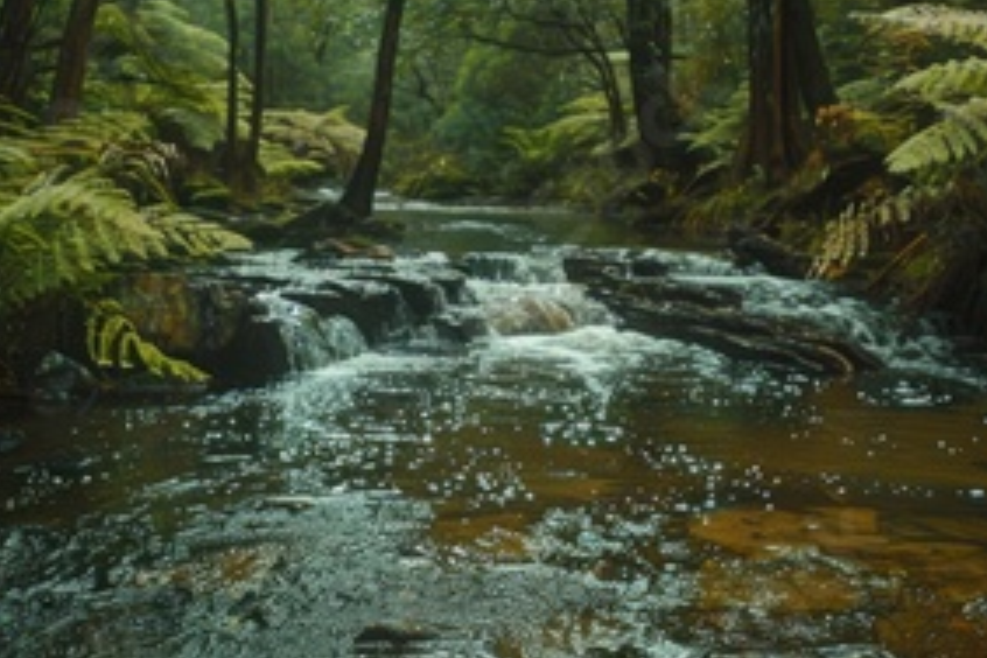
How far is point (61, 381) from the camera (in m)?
5.041
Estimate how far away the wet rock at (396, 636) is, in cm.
257.0
